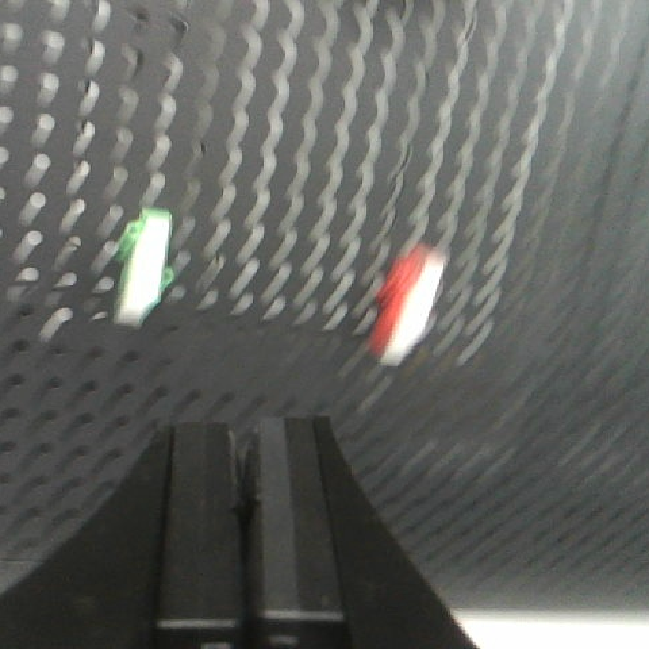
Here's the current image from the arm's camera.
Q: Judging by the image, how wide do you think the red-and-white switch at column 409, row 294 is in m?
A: 0.026 metres
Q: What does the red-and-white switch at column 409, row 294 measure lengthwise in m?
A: 0.062 metres
